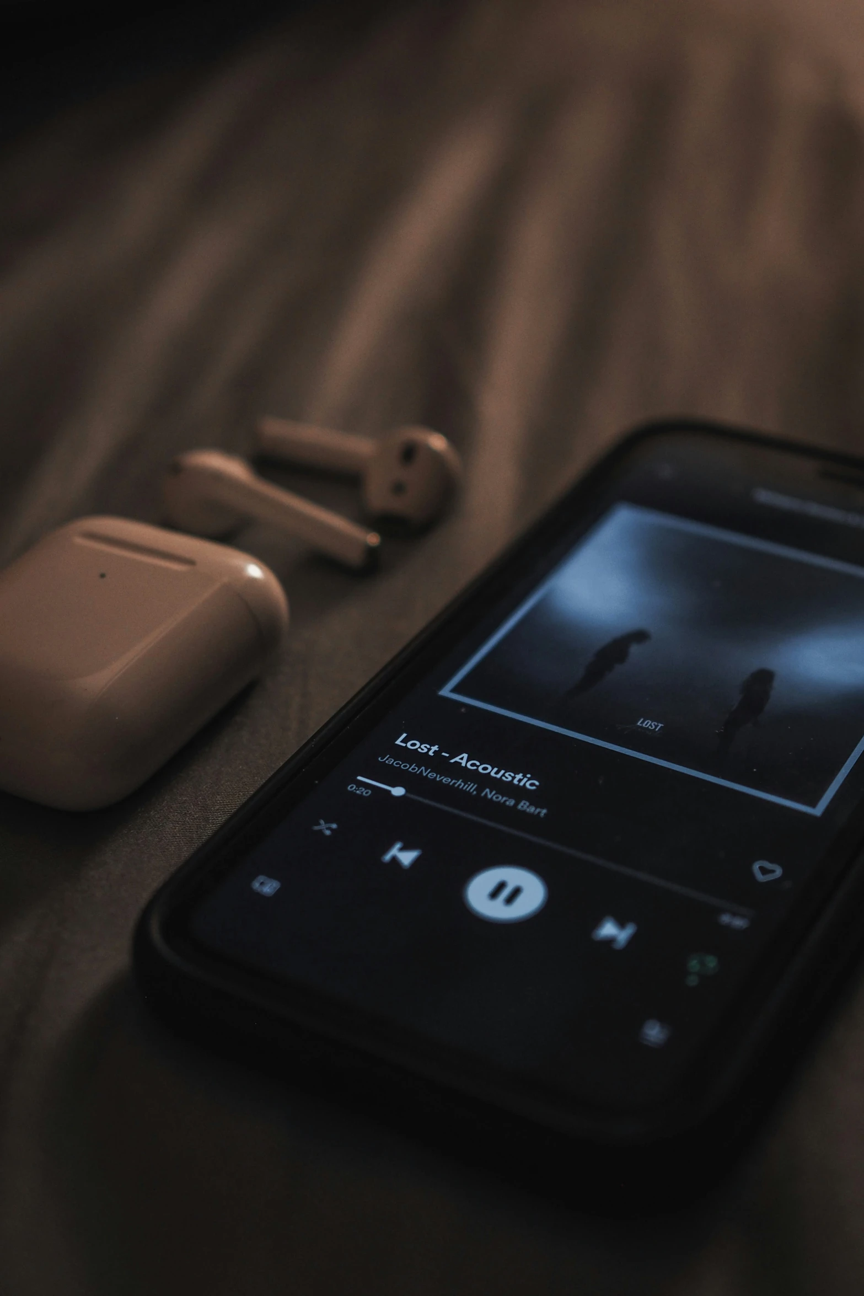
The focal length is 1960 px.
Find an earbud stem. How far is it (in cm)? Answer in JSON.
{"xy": [301, 519], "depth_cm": 32.5}
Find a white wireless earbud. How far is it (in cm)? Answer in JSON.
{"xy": [246, 497], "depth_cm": 32.8}
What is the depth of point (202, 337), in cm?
39.6
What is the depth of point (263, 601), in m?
0.29
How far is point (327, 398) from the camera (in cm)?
38.1
